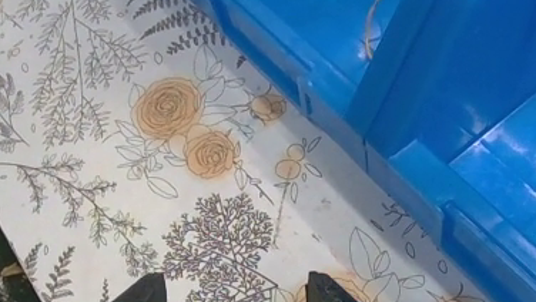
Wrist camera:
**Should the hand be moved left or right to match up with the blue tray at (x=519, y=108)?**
Right

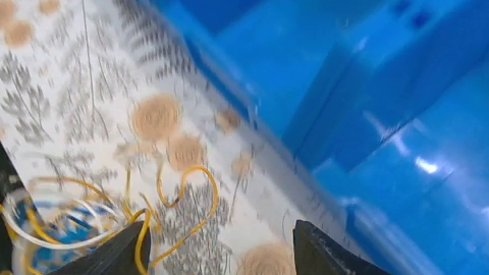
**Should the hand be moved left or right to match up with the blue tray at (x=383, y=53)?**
Right

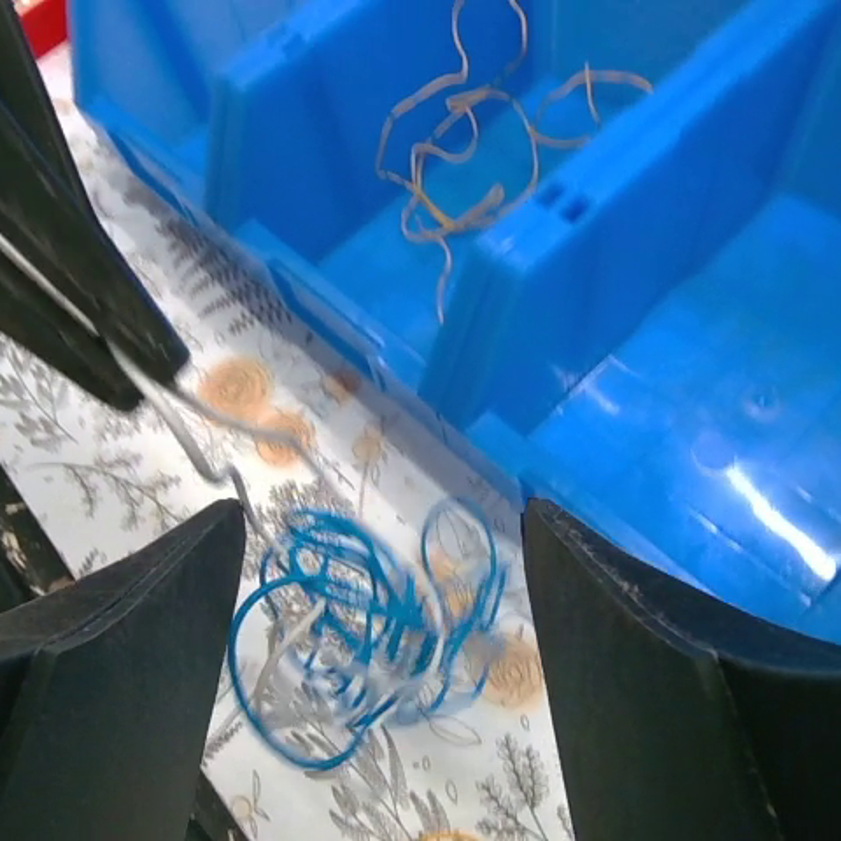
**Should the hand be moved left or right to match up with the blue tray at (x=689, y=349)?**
Right

